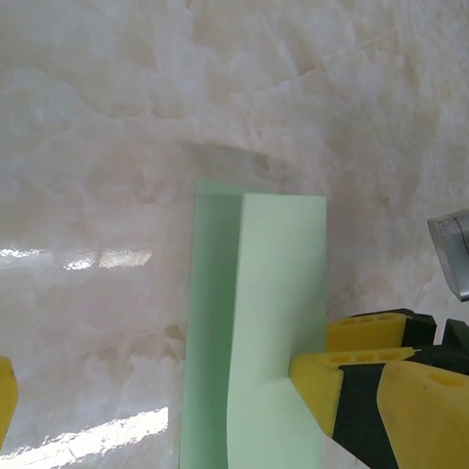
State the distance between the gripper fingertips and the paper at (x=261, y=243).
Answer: Looks like 114 millimeters.
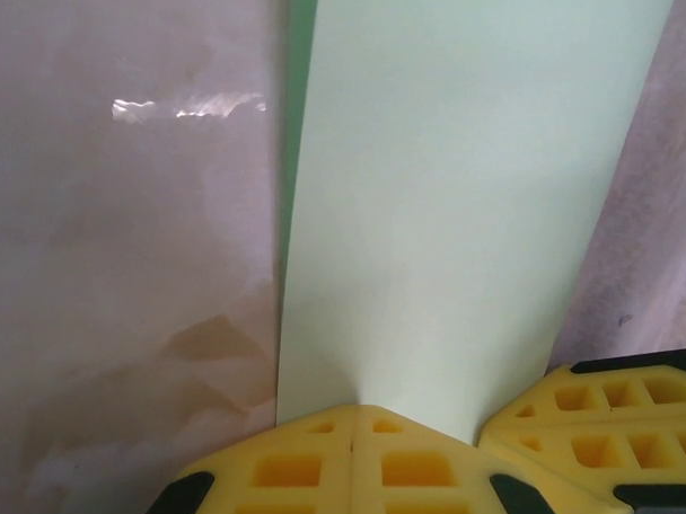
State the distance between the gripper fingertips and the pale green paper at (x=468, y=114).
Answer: Looks like 65 millimeters.
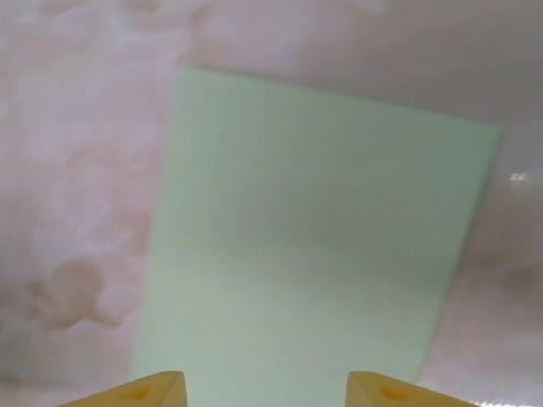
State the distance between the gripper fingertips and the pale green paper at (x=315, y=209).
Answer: Looks like 56 millimeters.
